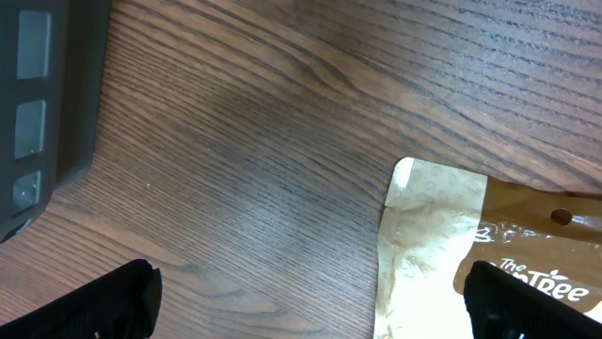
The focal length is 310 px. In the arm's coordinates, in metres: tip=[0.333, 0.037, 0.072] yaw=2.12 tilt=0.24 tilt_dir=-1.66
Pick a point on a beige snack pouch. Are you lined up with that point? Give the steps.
Beige snack pouch: pixel (463, 217)
Spot straight below the gripper: (328, 186)
Gap right in the image ≈ 0.071 m
Gap up in the image ≈ -0.010 m
Image right, in the arm's axes = (cos(yaw), sin(yaw)) = (cos(2.12), sin(2.12)) = (-0.522, 0.853)
Image up, in the arm's axes = (-sin(yaw), cos(yaw)) = (-0.853, -0.522)
Move = gap right · image right + gap up · image up = 0.071 · (-0.522, 0.853) + (-0.010) · (-0.853, -0.522) = (-0.029, 0.066) m
Target = tip + move = (0.333, 0.037) + (-0.029, 0.066) = (0.304, 0.103) m
Length of the move = √((-0.029)² + 0.066²) = 0.072 m
Lined up (within 0.02 m)? 0.072 ≥ 0.02, so no
